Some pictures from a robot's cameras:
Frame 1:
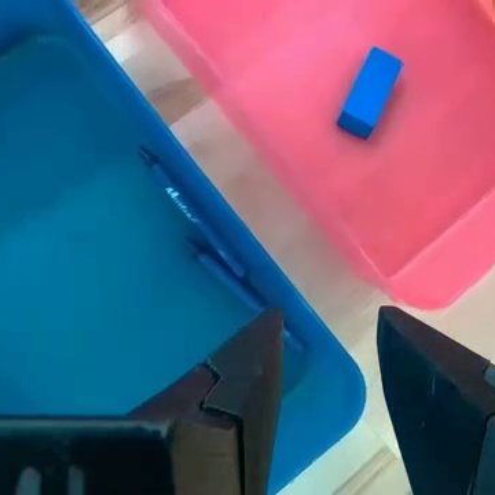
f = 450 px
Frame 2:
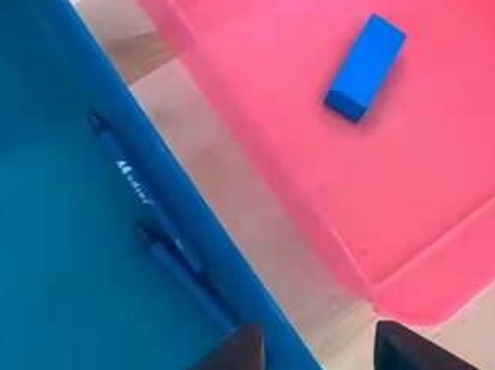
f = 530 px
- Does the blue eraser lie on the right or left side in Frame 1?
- right
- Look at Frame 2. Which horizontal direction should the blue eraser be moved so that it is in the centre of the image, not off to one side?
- left
